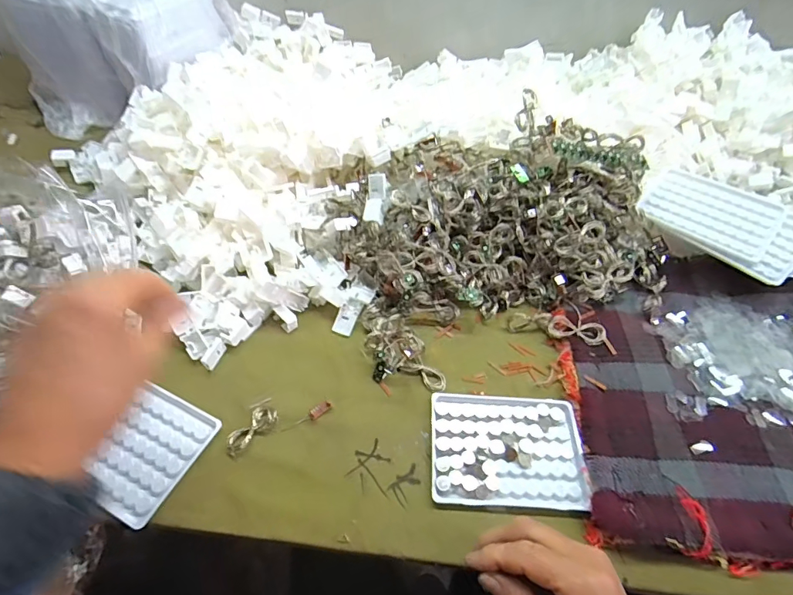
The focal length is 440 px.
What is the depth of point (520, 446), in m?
0.37
